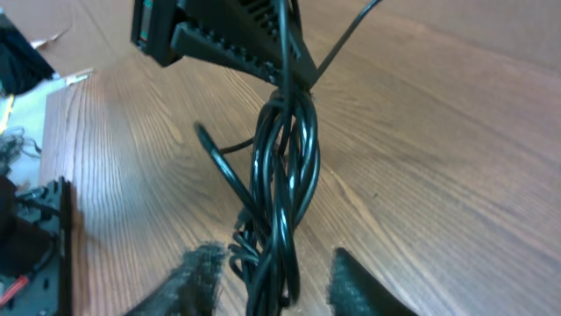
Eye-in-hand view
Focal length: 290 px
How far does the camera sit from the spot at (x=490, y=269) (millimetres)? 278 millimetres, roughly.
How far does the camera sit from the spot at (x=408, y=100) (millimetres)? 452 millimetres, roughly.
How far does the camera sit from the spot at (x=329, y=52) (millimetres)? 588 millimetres, roughly.
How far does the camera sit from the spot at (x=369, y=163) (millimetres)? 388 millimetres, roughly.
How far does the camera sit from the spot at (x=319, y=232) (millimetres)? 340 millimetres, roughly.
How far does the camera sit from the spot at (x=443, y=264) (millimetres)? 289 millimetres, roughly.
